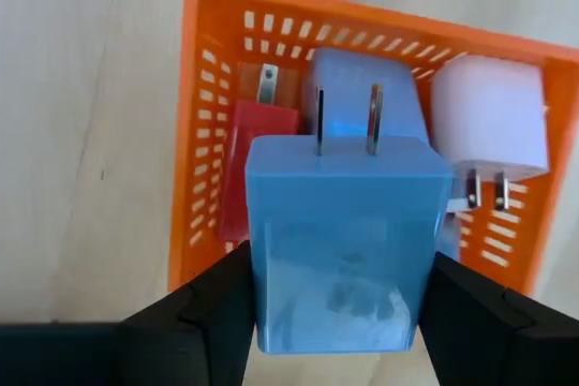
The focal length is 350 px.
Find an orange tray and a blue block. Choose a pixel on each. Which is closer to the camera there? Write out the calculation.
Orange tray: at (241, 33), depth ≈ 13.2 cm
Blue block: at (346, 207), depth ≈ 7.4 cm
Compare the depths: 7.4 < 13.2
Answer: blue block
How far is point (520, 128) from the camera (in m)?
0.129
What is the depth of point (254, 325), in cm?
9.4
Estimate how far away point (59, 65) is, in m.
0.155
